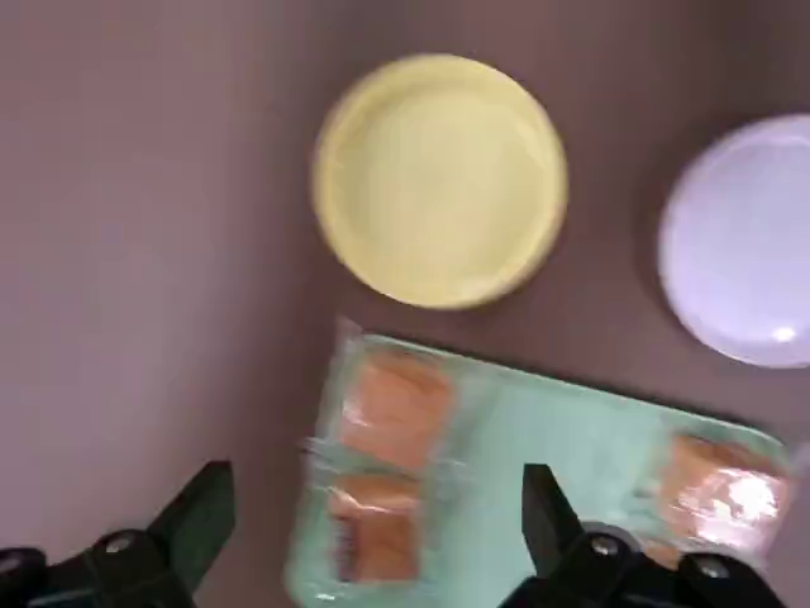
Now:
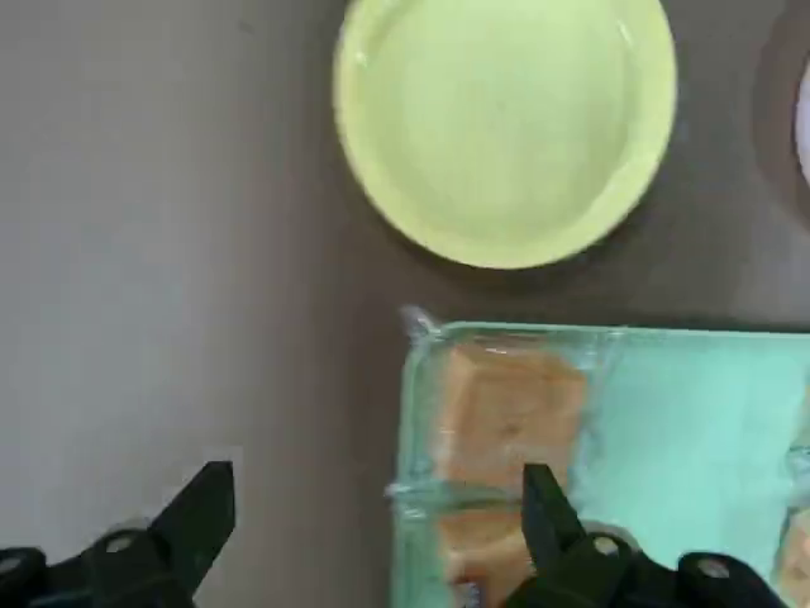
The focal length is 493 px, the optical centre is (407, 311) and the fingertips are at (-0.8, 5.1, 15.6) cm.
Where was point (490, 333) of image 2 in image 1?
[395, 348]
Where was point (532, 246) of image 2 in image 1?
[440, 293]
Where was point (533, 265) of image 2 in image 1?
[435, 307]
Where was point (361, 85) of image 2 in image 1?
[333, 174]
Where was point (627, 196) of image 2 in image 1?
[517, 270]
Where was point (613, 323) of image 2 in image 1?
[493, 361]
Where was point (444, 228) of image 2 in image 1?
[382, 270]
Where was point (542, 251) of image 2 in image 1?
[445, 298]
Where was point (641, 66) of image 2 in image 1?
[543, 178]
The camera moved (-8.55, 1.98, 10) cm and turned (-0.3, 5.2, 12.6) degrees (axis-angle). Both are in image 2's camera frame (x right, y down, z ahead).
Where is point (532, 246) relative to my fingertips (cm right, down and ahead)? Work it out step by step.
In image 1: (440, 293)
Lens distortion: small
Corrected for the turn = (440, 293) rotated by (0.3, -5.2, -12.6) degrees = (391, 289)
Parallax in x = 391 - 532 = -141 px
Pixels from centre = 391 - 407 = -16 px
Depth = (focal length * move right - pixels from centre * move ahead) / parallax = (493 * (-8.55) - (-16) * 10) / (-141) = (-4215.15 - (-160)) / (-141) = -4055.15 / (-141) = 28.8 cm
Right of the camera = (x - centre x) * depth / focal length = (532 - 407) * 28.8 / 493 = 7.3 cm
Down from the camera = (y - centre y) * depth / focal length = (246 - 311) * 28.8 / 493 = -3.8 cm
Offset = (right, down, depth) - fingertips = (7.3, -3.8, 28.8) - (-0.8, 5.1, 15.6) = (8.1, -8.9, 13.2) cm
Between the fingers? no
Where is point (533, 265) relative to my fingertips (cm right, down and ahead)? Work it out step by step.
In image 1: (435, 307)
Lens distortion: small
Corrected for the turn = (435, 307) rotated by (0.3, -5.2, -12.6) degrees = (389, 303)
Parallax in x = 389 - 533 = -144 px
Pixels from centre = 389 - 407 = -18 px
Depth = (focal length * move right - pixels from centre * move ahead) / parallax = (493 * (-8.55) - (-18) * 10) / (-144) = (-4215.15 - (-180)) / (-144) = -4035.15 / (-144) = 28.0 cm
Right of the camera = (x - centre x) * depth / focal length = (533 - 407) * 28.0 / 493 = 7.2 cm
Down from the camera = (y - centre y) * depth / focal length = (265 - 311) * 28.0 / 493 = -2.6 cm
Offset = (right, down, depth) - fingertips = (7.2, -2.6, 28.0) - (-0.8, 5.1, 15.6) = (8.0, -7.7, 12.4) cm
Between the fingers? no
